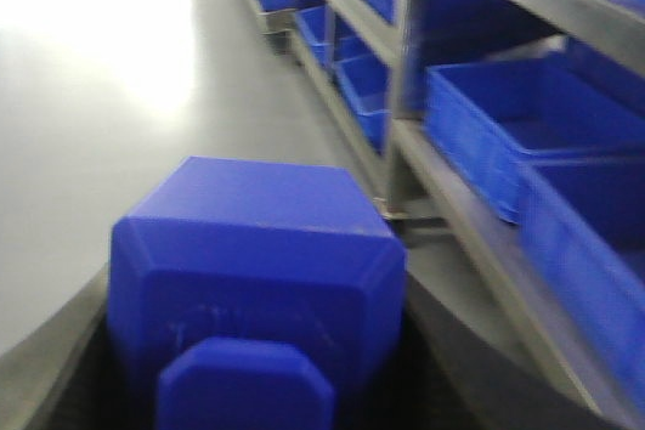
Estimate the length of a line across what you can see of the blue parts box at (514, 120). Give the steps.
Physical size ≈ 33.3 cm
Edge pixels: (449, 158), (584, 81)
Size in the image = sqrt((584 - 449)^2 + (158 - 81)^2) = 155 px
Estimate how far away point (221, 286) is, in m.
0.085
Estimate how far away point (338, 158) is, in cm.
210.7
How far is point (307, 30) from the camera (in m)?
2.538
